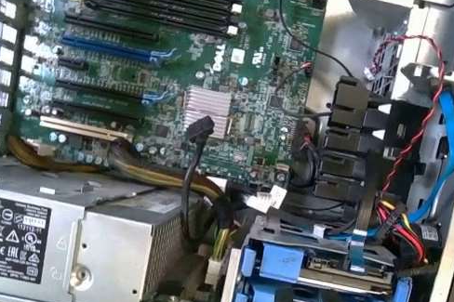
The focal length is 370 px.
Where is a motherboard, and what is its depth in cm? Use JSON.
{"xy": [134, 55], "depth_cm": 35.6}
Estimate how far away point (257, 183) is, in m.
0.378
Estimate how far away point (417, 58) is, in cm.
28.4
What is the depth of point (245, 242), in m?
0.250
